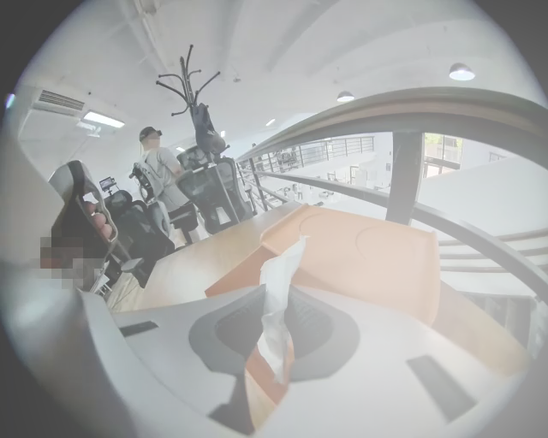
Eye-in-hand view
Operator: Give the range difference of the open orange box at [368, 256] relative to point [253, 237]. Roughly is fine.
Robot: -10 in.
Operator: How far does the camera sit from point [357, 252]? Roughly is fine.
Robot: 6 in.
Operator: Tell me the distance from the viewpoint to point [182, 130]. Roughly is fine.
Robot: 123 in.
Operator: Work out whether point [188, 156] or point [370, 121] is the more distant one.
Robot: Point [188, 156].
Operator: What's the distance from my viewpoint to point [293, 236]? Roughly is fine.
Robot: 8 in.
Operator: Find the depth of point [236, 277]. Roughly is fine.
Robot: 8 in.
